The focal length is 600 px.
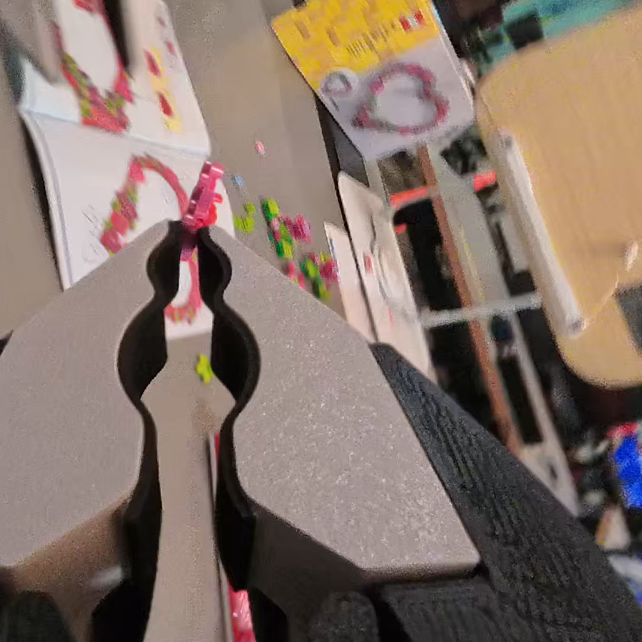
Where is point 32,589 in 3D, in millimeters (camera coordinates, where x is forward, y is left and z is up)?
(61, 31, -28)

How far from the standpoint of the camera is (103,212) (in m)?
0.299

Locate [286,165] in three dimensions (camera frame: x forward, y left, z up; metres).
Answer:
(0.558, 0.037, 0.146)

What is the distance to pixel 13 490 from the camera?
67mm

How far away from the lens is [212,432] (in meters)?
0.345

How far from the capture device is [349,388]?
0.298ft

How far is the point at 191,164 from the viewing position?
1.305 ft

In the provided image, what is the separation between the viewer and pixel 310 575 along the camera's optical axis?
71 mm

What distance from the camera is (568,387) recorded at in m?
3.609

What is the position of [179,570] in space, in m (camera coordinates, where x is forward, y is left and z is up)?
(0.291, 0.071, -0.119)

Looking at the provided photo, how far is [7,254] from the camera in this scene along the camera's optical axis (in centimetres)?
23.9

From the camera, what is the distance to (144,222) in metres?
0.330
